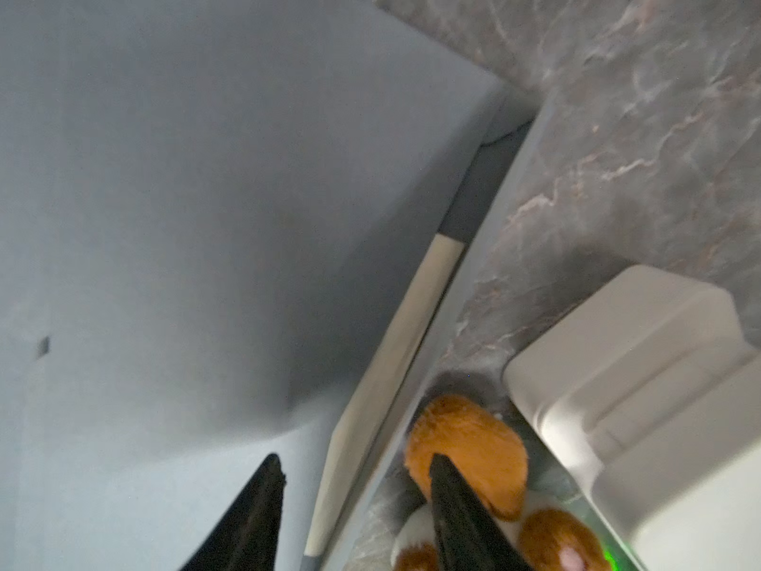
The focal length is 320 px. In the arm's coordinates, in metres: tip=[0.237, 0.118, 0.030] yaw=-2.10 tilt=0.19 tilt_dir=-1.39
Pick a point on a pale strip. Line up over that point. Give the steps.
Pale strip: at (392, 355)
Spot straight below the gripper: (357, 423)
Error right in the image ≈ 0.011 m
Error up in the image ≈ 0.024 m
Image right, in the arm's axes = (cos(yaw), sin(yaw)) = (cos(-2.10), sin(-2.10)) = (-0.505, -0.863)
Image up, in the arm's axes = (-sin(yaw), cos(yaw)) = (0.863, -0.505)
Move = error right · image right + error up · image up = 0.011 · (-0.505, -0.863) + 0.024 · (0.863, -0.505) = (0.015, -0.022) m
Target = tip + move = (0.237, 0.118) + (0.015, -0.022) = (0.252, 0.096) m
Length of the move = √(0.015² + (-0.022)²) = 0.027 m
Lined up before moving (within 0.02 m)? 0.027 ≥ 0.02, so no
